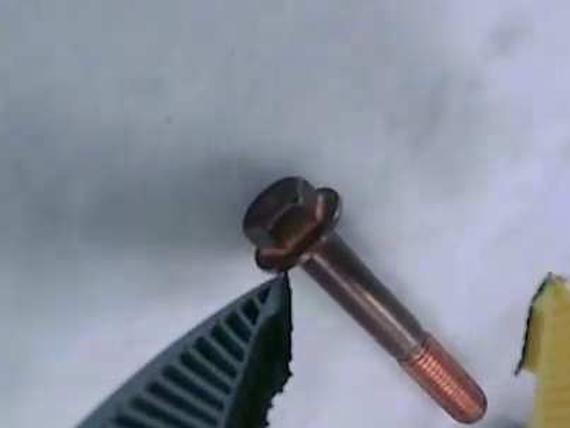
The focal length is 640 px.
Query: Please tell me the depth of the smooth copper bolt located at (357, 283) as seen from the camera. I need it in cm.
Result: ~13.9 cm.
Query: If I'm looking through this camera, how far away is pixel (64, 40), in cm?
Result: ~12.4 cm.
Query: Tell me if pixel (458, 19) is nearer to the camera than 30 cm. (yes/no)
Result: Yes.
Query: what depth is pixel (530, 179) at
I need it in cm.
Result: ~15.9 cm.
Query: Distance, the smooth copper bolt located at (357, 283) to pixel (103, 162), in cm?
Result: ~5.8 cm.
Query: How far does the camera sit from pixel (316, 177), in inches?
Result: ~5.6 in.
